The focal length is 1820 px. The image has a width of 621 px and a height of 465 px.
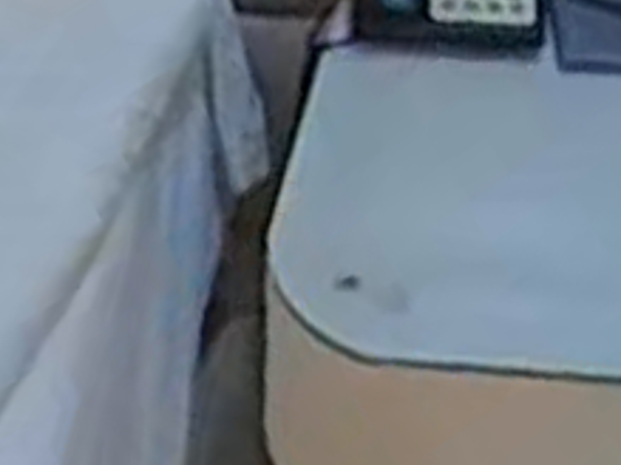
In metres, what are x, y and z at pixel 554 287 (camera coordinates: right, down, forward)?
(0.187, 0.043, 1.396)

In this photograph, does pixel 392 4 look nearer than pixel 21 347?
No

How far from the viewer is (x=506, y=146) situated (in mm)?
1384

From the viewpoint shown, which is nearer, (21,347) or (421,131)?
(21,347)

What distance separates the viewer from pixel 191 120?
1.521 meters

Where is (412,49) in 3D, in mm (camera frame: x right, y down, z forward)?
(77, -138, 1374)

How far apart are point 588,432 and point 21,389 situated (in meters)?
0.483

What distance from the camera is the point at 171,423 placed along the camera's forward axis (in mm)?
1452

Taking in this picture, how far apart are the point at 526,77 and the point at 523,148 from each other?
0.054m

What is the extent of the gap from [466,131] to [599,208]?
118mm

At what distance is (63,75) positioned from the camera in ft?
4.132

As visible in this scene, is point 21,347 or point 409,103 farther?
point 409,103

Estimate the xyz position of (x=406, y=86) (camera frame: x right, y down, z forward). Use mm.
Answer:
(73, -110, 1370)

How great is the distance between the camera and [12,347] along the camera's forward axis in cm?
118.9

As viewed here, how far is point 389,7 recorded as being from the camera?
1.356 meters

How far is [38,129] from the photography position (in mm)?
1242

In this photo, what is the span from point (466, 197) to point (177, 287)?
0.247 metres

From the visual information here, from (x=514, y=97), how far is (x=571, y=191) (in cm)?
8.4

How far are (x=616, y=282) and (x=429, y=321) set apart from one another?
0.147 meters

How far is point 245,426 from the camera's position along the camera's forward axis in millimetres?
1459

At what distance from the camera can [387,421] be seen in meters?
1.489
